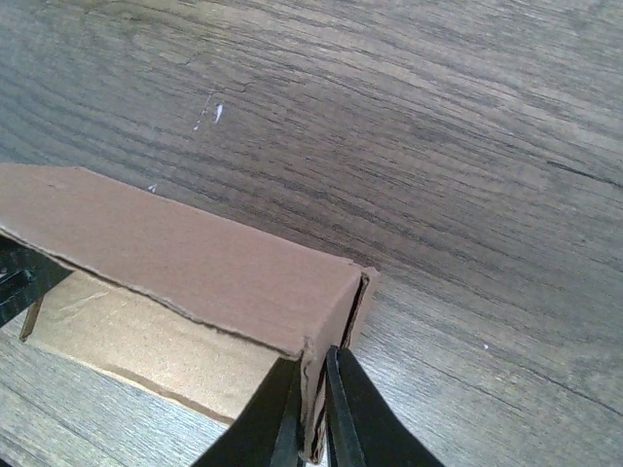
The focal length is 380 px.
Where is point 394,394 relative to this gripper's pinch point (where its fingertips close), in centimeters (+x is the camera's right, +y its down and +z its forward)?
(4.4, 5.2, 10.6)

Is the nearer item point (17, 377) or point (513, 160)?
point (513, 160)

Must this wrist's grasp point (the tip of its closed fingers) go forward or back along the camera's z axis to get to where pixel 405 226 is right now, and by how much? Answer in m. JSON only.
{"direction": "forward", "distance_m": 0.113}

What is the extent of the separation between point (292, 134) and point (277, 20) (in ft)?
0.245

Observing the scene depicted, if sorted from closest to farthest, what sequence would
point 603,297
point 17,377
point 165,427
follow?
point 603,297 < point 165,427 < point 17,377

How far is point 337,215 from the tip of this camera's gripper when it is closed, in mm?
130

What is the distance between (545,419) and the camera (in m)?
0.187

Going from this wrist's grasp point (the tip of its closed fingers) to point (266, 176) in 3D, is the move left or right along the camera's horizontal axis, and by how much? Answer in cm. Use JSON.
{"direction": "left", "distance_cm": 2.7}

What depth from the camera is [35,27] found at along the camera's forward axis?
271 mm

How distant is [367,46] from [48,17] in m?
0.231

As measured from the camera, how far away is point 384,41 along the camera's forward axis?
0.220 meters

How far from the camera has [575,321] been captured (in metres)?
0.188

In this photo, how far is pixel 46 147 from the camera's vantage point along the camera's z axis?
0.260 meters

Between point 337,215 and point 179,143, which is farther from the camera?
point 179,143

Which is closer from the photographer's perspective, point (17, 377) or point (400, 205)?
point (400, 205)

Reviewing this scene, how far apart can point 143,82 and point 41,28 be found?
0.097 metres

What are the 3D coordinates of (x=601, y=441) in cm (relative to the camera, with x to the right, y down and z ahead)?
(14.0, 10.0, 18.2)

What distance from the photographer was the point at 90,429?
0.234 m

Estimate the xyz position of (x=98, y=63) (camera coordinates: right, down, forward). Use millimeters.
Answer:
(-144, -116, 258)

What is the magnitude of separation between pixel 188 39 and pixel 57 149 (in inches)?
4.60

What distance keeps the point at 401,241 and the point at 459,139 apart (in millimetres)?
64

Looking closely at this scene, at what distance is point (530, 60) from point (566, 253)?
105 millimetres

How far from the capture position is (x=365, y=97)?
0.219 m

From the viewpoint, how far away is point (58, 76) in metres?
0.263

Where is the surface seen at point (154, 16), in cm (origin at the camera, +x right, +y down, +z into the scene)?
(-10.4, -14.6, 25.2)

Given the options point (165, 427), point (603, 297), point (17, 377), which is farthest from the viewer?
point (17, 377)

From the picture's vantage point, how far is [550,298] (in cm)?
19.1
